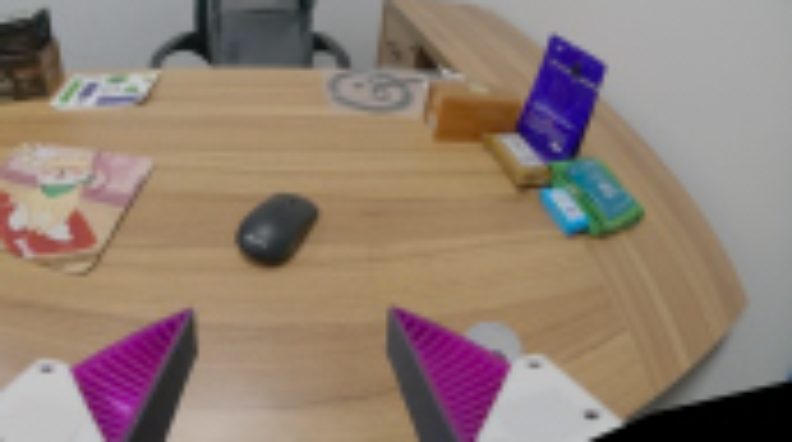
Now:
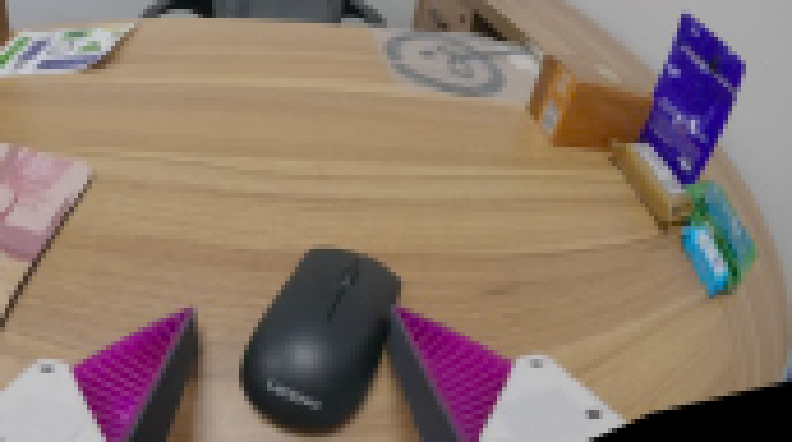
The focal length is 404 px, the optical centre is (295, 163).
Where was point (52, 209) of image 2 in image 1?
[133, 181]
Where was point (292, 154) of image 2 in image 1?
[263, 150]
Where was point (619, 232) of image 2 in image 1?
[474, 190]
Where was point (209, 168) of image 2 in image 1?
[218, 159]
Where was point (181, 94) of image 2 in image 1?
[198, 120]
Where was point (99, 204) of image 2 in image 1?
[160, 178]
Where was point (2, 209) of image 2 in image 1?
[101, 183]
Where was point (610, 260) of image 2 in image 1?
[459, 204]
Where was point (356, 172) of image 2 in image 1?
[298, 159]
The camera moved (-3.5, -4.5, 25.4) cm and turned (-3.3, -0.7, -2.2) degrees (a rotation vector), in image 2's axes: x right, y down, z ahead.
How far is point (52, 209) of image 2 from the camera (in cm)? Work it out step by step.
Same point in image 1: (133, 181)
Lens distortion: too large to triangulate
Depth by eye ~ 24.2 cm
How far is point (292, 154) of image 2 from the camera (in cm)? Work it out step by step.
Same point in image 1: (263, 150)
Lens distortion: small
With the camera's turn undone = (263, 150) rotated by (3.3, 0.7, 2.2) degrees = (269, 126)
Shift in y = 126 - 154 = -28 px
Pixels from centre = 126 - 163 = -37 px
Depth = (focal length * move down - pixels from centre * move ahead) / shift = (404 * (-4.5) - (-37) * 25.4) / (-28) = (-1818 - (-939.8)) / (-28) = -878.2 / (-28) = 31.4 cm
